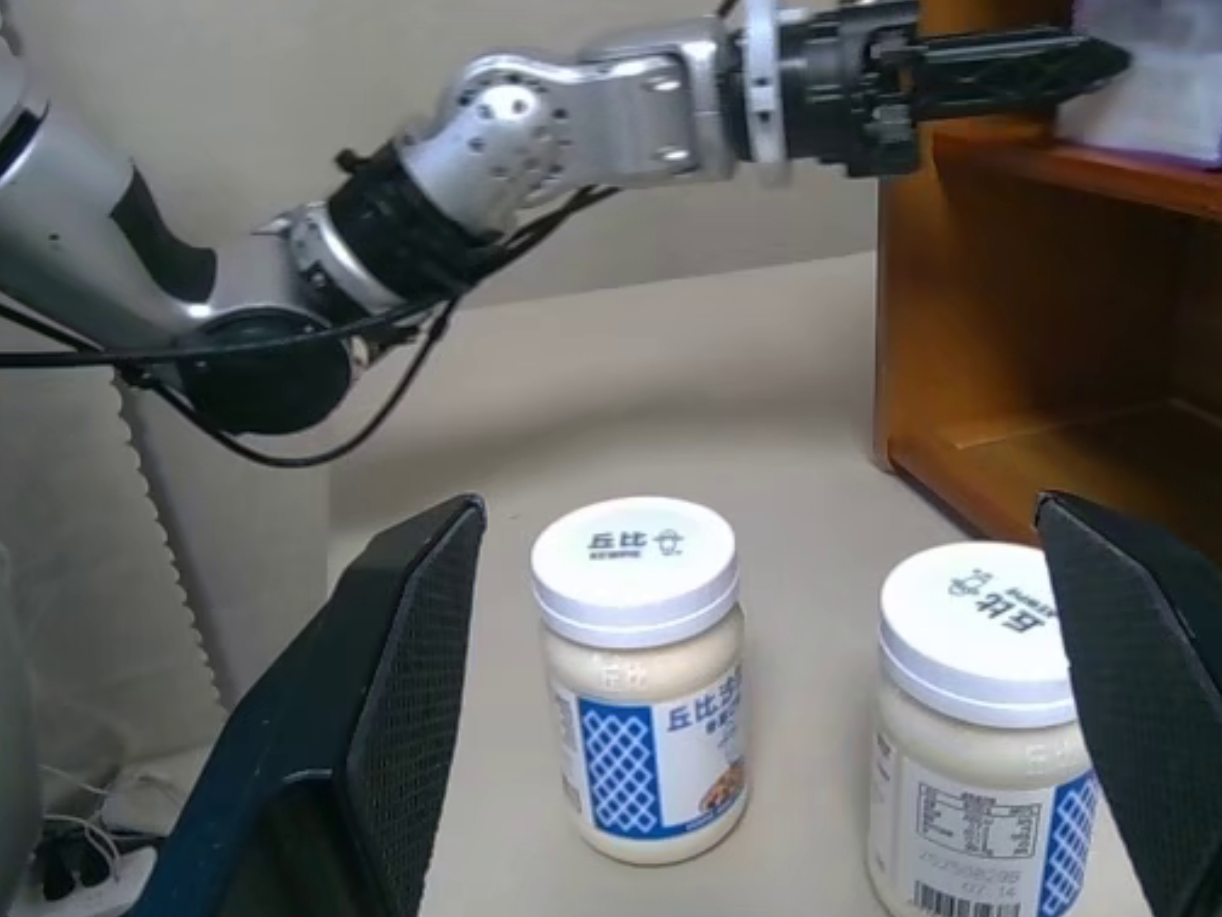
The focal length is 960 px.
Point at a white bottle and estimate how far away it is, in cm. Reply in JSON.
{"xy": [634, 571], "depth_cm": 23.9}
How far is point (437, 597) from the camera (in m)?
0.091
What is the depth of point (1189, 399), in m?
0.449
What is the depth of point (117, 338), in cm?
34.9
